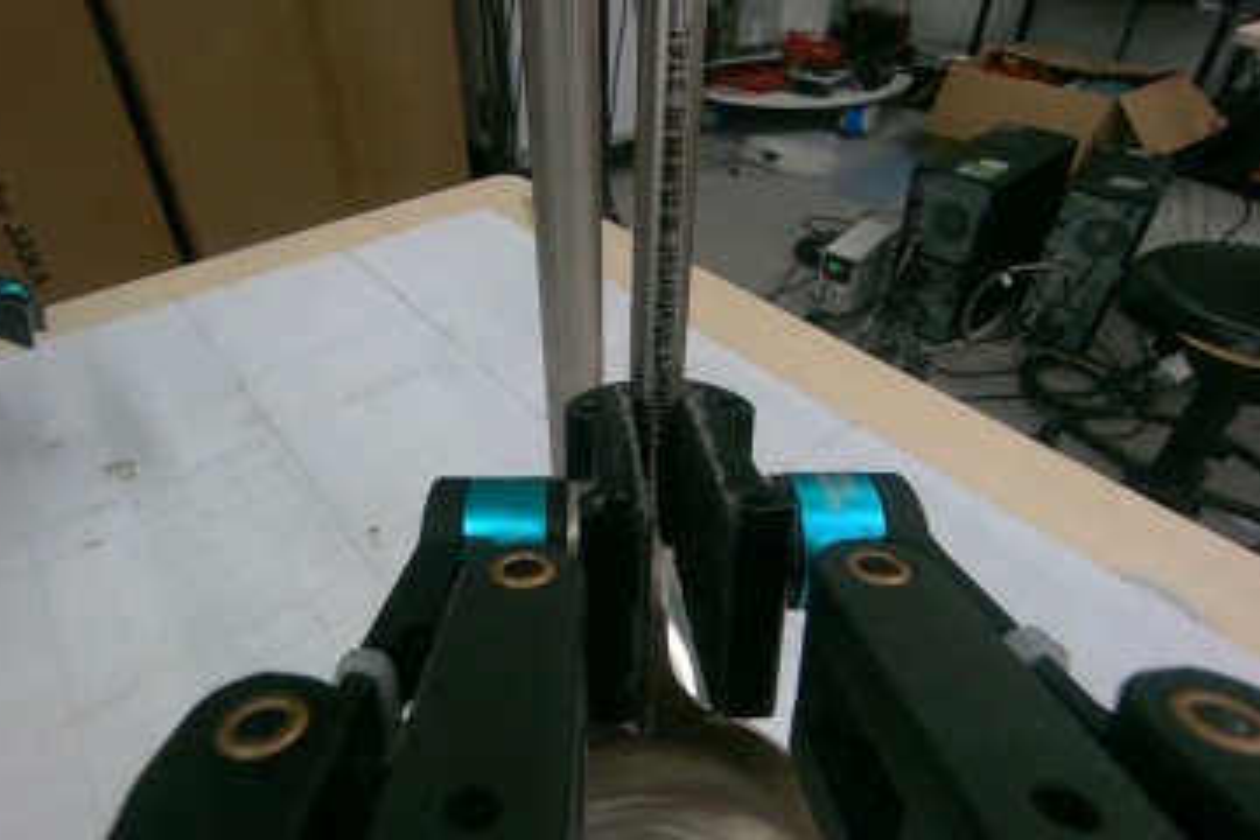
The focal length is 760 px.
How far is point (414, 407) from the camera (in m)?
0.445
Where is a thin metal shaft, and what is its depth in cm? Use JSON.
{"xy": [572, 36], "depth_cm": 17.3}
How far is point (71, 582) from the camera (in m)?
0.348
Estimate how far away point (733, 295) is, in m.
0.558
